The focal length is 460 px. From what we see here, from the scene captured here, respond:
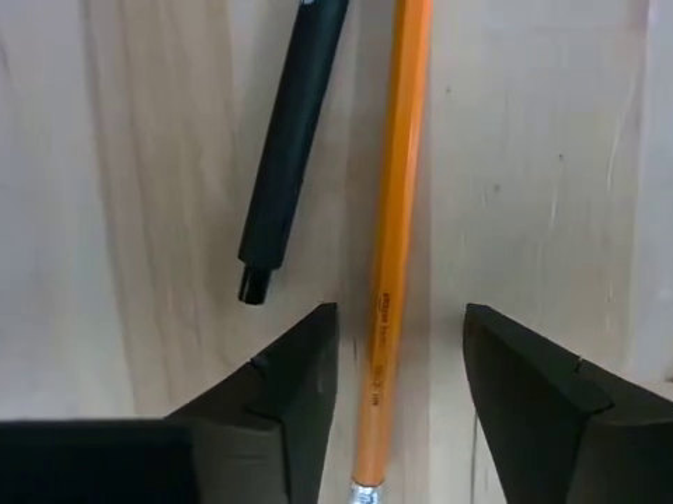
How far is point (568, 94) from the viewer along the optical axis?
92mm

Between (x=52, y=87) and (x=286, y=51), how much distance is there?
5.3cm

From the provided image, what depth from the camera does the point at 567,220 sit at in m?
0.096

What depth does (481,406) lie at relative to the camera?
0.308 feet

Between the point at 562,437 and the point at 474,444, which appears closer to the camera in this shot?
the point at 562,437

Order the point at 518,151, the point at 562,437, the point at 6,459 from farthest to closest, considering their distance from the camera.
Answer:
the point at 518,151, the point at 562,437, the point at 6,459

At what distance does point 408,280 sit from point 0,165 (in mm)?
96

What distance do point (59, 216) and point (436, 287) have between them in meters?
0.088

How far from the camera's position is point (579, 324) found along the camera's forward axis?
0.100m

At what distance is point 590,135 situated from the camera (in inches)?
3.67

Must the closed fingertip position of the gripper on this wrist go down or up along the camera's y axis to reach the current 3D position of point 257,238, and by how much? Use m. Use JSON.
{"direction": "up", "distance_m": 0.020}

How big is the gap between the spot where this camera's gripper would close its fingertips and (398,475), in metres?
0.037

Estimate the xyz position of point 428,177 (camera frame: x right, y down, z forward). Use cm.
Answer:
(2.0, -1.6, 9.8)

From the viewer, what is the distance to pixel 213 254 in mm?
105

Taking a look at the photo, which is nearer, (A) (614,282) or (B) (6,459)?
(B) (6,459)

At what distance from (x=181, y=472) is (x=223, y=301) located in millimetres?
74

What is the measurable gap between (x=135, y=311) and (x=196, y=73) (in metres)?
0.056

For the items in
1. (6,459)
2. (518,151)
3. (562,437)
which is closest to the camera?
(6,459)

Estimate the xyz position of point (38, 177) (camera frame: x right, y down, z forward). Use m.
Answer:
(-0.067, -0.017, 0.107)

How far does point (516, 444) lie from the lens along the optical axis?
79 millimetres

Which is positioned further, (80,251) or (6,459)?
(80,251)

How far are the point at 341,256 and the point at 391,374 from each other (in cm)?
2.9

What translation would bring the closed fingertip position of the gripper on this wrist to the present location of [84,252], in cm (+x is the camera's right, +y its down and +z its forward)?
(-7.6, -1.7, 0.0)

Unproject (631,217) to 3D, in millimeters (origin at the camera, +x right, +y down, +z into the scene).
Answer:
(65, -8, 95)

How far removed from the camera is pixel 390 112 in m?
0.094

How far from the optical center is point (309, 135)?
9.6 centimetres

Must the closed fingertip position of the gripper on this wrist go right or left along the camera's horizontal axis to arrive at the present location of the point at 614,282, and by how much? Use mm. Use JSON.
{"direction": "right", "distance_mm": 45}
